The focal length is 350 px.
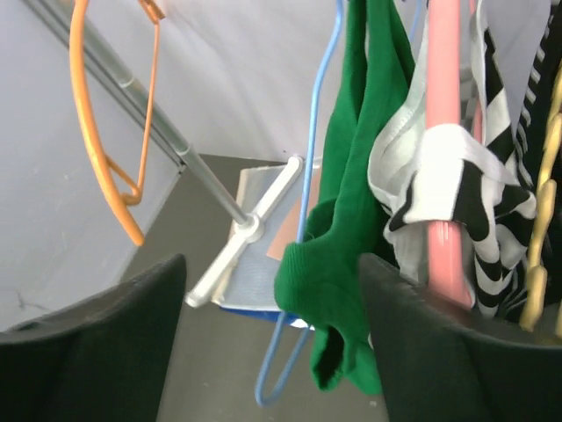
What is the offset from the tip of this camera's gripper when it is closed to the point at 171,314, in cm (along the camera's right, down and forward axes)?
(-3.6, 1.7, -2.4)

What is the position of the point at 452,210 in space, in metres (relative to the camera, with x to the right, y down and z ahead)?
(0.058, -0.001, 0.116)

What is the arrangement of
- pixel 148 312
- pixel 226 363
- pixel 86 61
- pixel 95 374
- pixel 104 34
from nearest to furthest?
pixel 95 374, pixel 148 312, pixel 226 363, pixel 104 34, pixel 86 61

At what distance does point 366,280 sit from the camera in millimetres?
135

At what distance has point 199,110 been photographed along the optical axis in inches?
28.98

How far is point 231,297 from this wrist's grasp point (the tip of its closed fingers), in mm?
521

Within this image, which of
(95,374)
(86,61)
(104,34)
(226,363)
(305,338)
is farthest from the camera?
(86,61)

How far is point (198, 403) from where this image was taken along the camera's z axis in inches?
22.48

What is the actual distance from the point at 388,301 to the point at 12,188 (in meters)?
0.746

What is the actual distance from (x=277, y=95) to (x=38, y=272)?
23.44 inches

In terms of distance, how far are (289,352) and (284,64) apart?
0.464 meters

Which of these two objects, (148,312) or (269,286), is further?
(269,286)

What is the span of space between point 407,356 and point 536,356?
4.9 cm

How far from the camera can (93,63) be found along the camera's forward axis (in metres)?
0.695

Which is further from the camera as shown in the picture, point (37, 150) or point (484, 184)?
point (37, 150)

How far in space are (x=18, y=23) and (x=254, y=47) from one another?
423 mm

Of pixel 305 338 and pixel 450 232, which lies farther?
pixel 305 338

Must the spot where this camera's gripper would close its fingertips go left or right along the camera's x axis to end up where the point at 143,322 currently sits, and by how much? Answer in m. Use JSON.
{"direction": "left", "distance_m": 0.036}

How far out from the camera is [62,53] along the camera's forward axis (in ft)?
2.156

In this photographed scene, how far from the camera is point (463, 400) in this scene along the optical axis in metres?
0.067

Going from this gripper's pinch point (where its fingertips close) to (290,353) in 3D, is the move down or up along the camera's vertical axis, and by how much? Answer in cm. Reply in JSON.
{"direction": "down", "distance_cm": 21.0}

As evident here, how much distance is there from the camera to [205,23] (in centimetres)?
52.5

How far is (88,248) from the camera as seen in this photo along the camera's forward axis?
77.6 cm

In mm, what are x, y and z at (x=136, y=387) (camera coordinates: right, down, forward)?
(-40, 48, 95)

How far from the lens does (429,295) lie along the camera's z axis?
9.7 centimetres

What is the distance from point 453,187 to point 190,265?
2.197 feet

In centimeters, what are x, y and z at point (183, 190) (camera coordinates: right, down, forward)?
(-24.1, -5.8, 85.3)
